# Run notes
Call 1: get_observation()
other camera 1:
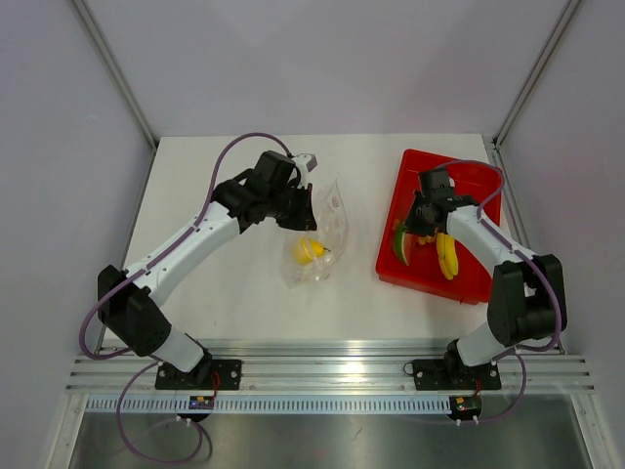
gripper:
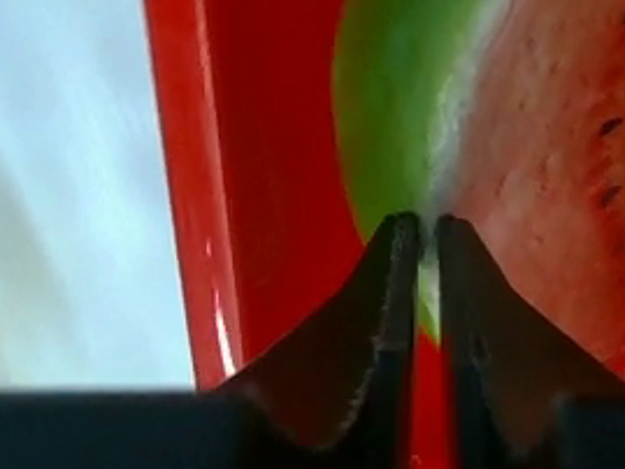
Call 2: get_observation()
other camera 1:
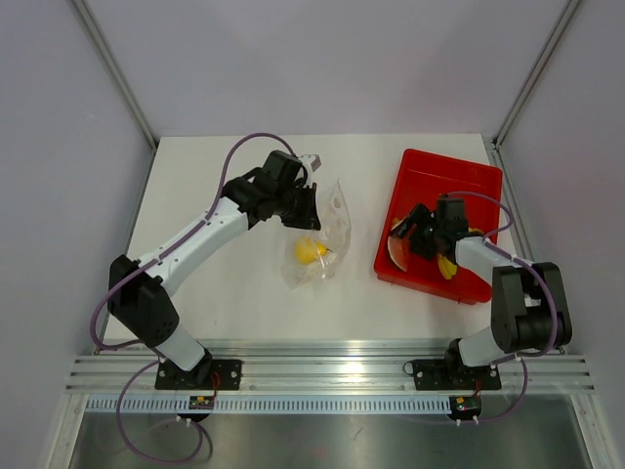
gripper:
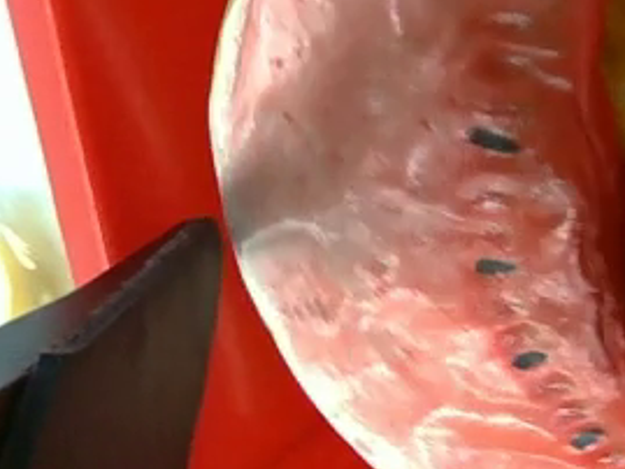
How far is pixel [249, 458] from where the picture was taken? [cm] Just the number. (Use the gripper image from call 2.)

17.7

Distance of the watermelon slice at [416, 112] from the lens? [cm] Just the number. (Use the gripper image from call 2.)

11.4

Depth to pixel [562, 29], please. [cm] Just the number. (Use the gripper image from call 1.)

13.2

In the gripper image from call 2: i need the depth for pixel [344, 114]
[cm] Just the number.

11.8

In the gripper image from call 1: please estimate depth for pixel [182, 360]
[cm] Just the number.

30.4

